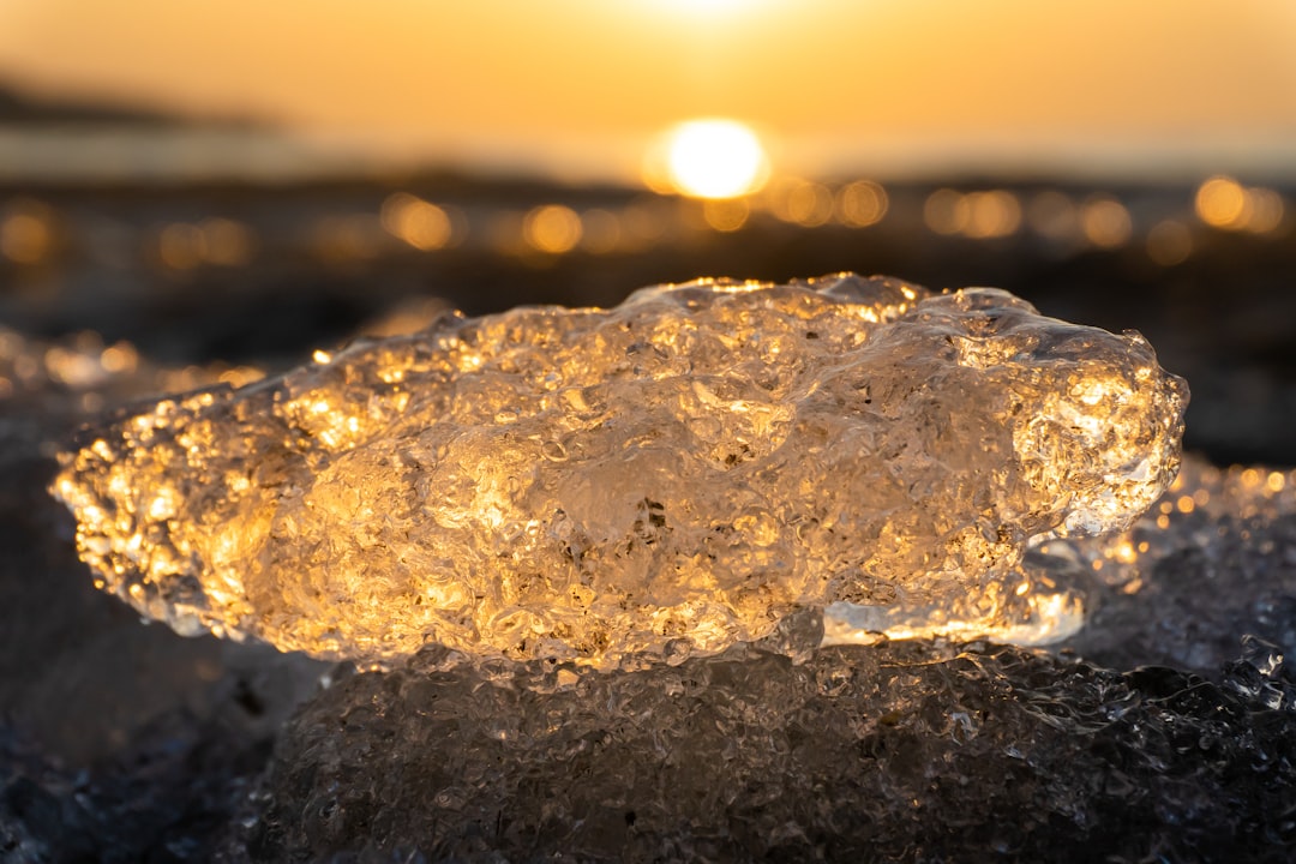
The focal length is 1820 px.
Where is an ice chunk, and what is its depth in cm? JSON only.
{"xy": [630, 469], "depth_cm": 32.0}
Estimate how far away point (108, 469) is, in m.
0.33
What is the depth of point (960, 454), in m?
0.32
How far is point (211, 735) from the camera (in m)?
0.33
